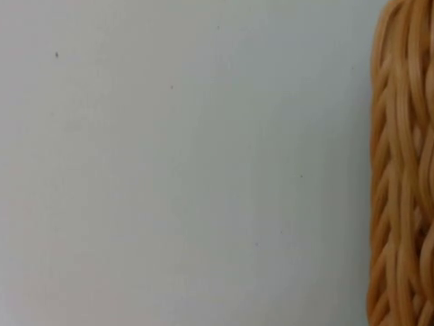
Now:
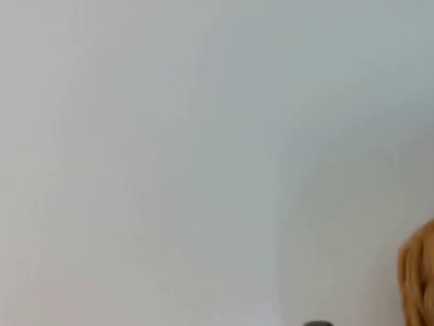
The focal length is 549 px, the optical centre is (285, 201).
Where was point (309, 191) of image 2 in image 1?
out of view
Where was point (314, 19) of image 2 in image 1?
out of view
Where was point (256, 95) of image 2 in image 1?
out of view
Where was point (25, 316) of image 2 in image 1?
out of view
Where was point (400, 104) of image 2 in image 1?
out of view
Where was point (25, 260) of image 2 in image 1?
out of view
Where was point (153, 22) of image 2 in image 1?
out of view
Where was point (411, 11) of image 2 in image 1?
out of view
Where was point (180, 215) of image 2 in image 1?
out of view
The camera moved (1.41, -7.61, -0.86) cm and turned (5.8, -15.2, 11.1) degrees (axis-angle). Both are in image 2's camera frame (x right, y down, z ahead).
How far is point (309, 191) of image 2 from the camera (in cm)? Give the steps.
Match in image 1: out of view, so can't triangulate
Depth ~ 22.4 cm
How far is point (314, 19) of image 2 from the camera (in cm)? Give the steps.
Match in image 1: out of view, so can't triangulate
Depth ~ 22.7 cm
